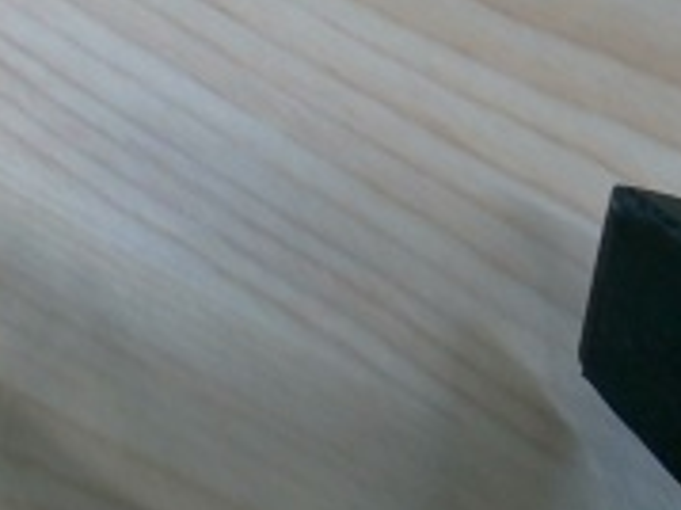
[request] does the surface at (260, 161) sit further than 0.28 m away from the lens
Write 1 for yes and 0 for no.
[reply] 0
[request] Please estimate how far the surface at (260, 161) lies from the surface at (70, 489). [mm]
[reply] 55 mm.
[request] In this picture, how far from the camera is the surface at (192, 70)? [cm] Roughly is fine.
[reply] 13 cm.
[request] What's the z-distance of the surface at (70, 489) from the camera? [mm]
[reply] 104 mm.
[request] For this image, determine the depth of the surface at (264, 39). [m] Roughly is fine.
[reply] 0.14 m.
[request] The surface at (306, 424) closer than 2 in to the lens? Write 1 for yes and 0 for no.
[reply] 0
